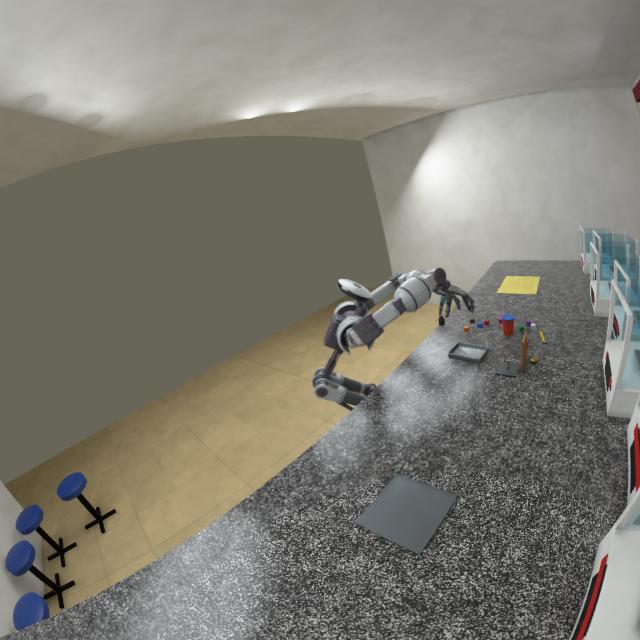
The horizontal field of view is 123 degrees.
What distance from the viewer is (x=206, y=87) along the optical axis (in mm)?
1762

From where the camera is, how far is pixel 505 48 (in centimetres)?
150.7

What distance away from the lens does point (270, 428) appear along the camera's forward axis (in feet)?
9.480

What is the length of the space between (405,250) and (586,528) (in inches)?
196.70

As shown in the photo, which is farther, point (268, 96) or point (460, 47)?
point (268, 96)

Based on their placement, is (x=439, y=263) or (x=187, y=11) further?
(x=439, y=263)

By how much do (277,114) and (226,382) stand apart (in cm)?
361.3

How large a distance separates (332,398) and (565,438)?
149.4cm

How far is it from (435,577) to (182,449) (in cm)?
293.3

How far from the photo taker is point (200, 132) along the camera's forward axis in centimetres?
264.2

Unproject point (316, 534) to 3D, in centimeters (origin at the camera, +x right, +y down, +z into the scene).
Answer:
(-1.2, 73.1, 83.7)

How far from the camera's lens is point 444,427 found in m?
1.177

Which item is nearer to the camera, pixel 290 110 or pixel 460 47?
pixel 460 47

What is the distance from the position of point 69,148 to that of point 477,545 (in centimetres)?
356.7

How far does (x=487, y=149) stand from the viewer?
131.67 inches

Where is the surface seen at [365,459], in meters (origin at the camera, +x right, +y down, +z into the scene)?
(0.189, 0.579, 1.138)

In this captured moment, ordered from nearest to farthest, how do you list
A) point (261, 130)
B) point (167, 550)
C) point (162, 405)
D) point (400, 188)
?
point (167, 550) < point (261, 130) < point (162, 405) < point (400, 188)

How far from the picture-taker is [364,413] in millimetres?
1439

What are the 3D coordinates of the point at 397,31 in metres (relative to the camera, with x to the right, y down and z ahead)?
(0.573, -2.134, 1.418)

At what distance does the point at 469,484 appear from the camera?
856mm

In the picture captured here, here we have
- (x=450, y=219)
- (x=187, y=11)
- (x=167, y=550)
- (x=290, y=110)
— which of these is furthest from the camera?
(x=450, y=219)

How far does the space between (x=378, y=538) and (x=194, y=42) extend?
2.605m

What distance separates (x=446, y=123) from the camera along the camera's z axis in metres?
3.562
